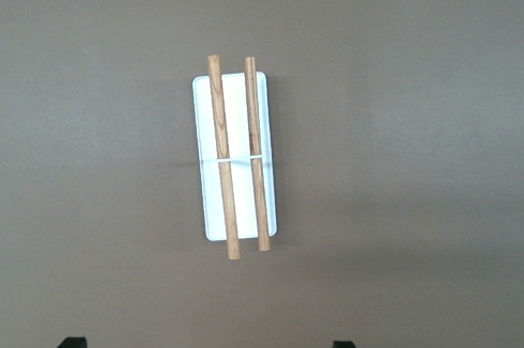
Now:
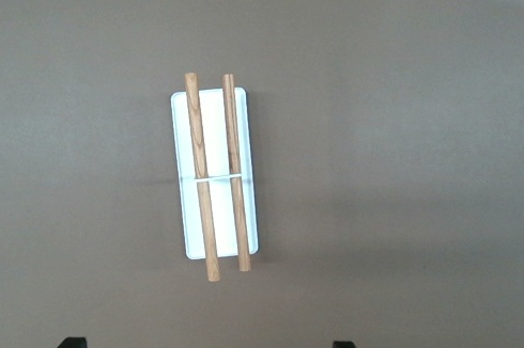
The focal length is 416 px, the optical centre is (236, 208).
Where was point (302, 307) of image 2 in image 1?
[319, 290]
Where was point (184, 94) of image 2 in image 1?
[206, 77]
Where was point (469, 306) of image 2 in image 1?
[487, 292]
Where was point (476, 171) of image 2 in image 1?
[495, 156]
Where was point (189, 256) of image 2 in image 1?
[209, 238]
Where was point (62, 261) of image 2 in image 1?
[86, 241]
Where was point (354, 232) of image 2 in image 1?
[372, 216]
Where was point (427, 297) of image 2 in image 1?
[444, 281]
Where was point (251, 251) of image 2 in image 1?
[270, 233]
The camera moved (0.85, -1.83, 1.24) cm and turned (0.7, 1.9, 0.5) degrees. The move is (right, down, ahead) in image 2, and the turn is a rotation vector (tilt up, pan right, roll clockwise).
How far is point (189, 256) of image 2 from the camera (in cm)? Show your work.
In image 1: (209, 238)
Lens distortion: small
Without the rotation = (209, 238) rotated by (-0.7, -1.9, -0.5) degrees = (195, 243)
Parallax in y = 243 − 256 = -13 px
Pixels from centre = 243 − 208 = 35 px
Depth = (focal length × move down − pixels from centre × move ahead) ÷ parallax = (416 × (-1.83) − 35 × 1.24) ÷ (-13) = (-761.28 − 43.4) ÷ (-13) = -804.68 ÷ (-13) = 61.9 cm
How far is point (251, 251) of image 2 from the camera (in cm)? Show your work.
In image 1: (270, 233)
Lens distortion: small
Without the rotation = (270, 233) rotated by (-0.7, -1.9, -0.5) degrees = (256, 238)
Parallax in y = 238 − 251 = -13 px
Pixels from centre = 238 − 208 = 30 px
Depth = (focal length × move down − pixels from centre × move ahead) ÷ parallax = (416 × (-1.83) − 30 × 1.24) ÷ (-13) = (-761.28 − 37.2) ÷ (-13) = -798.48 ÷ (-13) = 61.4 cm
